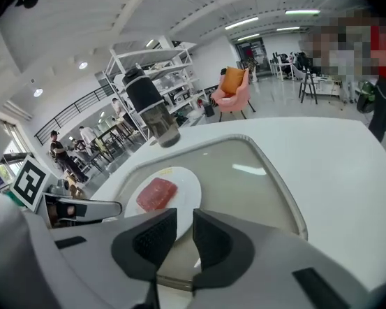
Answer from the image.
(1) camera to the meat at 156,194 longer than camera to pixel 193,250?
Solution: Yep.
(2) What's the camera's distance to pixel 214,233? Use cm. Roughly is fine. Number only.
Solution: 7
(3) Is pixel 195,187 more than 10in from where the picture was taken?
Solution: Nope.
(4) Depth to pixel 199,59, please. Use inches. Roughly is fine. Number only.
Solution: 175
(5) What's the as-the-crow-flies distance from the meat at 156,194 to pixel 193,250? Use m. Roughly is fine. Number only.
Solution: 0.10
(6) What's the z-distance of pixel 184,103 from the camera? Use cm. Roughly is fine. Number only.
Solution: 232
